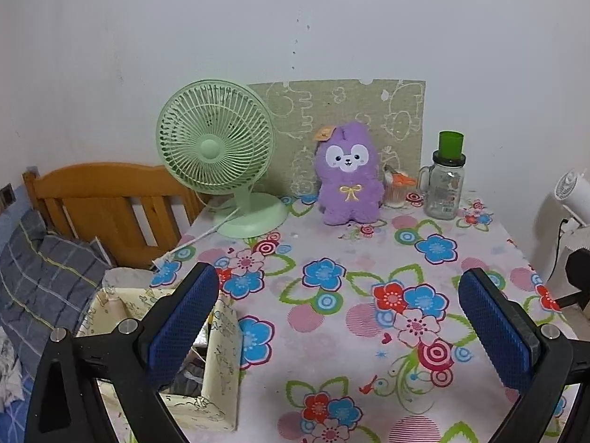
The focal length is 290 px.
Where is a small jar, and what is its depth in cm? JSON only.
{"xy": [397, 190], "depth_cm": 64.4}
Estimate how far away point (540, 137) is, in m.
0.667
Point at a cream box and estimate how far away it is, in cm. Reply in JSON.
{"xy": [221, 348], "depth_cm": 25.0}
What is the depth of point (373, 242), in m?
0.547
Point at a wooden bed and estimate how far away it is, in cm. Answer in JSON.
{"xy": [108, 202], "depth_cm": 71.2}
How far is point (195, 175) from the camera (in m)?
0.464
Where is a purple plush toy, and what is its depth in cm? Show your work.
Position in the image: (349, 181)
Endpoints: (344, 124), (353, 222)
Size in pixels = √((353 - 344)² + (222 - 124)²) = 98 px
Real size ≈ 21.8 cm
Depth = focal length × real size / size in pixels = 290 × 21.8 / 98 = 64.5 cm
